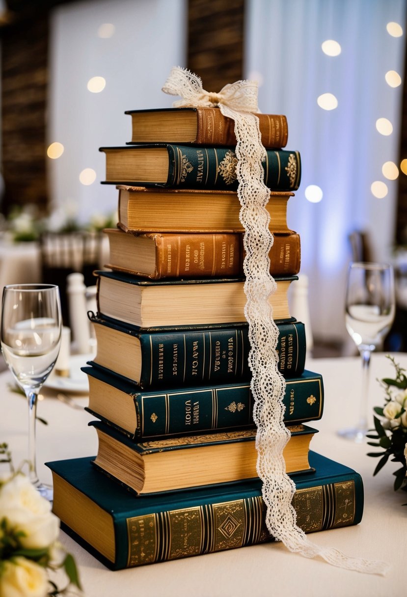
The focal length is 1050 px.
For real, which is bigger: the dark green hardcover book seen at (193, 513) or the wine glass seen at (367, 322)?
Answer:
dark green hardcover book
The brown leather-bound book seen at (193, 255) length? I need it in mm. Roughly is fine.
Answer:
172
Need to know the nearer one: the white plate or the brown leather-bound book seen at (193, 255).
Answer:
brown leather-bound book
